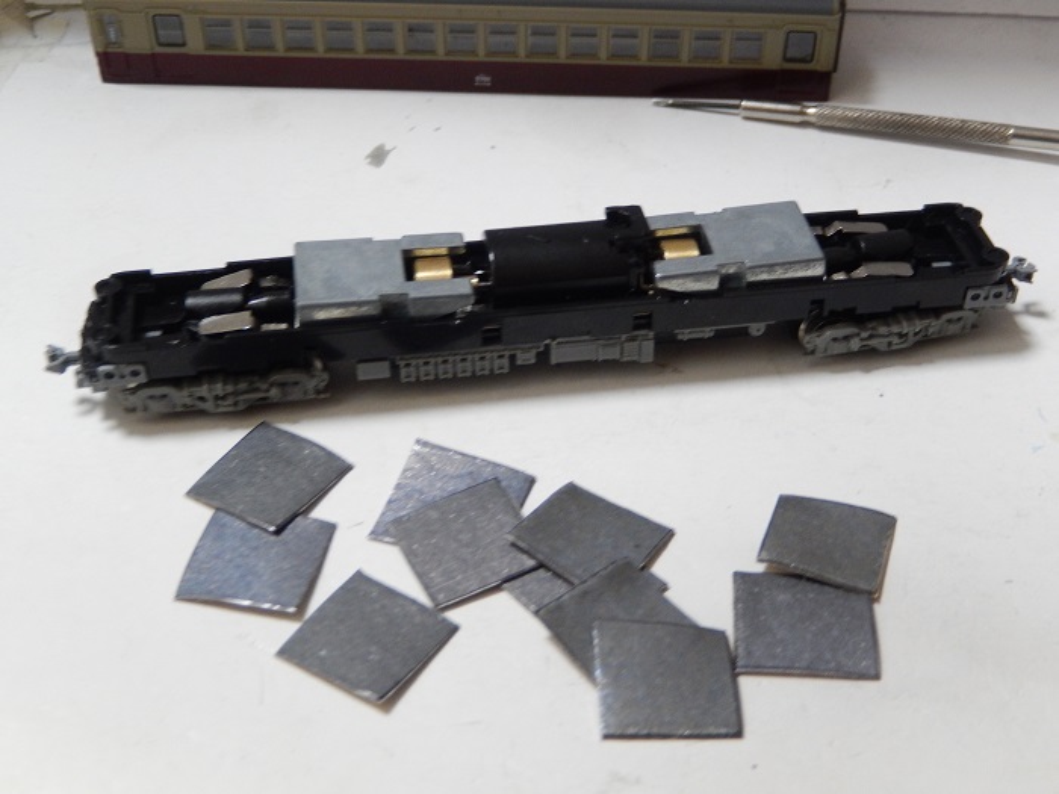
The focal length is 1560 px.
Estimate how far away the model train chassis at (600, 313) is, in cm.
20.6
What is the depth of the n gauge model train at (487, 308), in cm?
20.6
